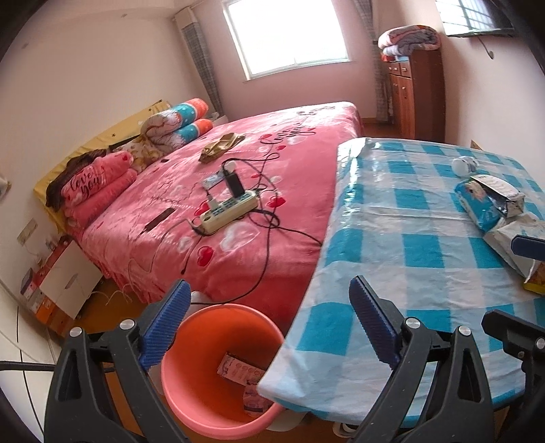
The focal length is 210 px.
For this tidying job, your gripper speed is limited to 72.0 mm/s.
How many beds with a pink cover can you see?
Just one.

What's the distance from my viewpoint to the power strip at (228,211) in meters? Just the number.
0.551

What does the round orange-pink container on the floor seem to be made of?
It seems to be made of plastic.

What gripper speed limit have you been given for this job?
The gripper speed limit is 72.0 mm/s.

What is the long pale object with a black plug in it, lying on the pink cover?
It is a power strip.

